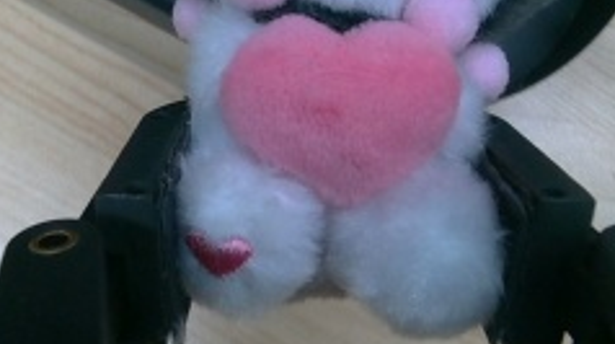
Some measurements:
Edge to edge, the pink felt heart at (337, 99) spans 25 millimetres.
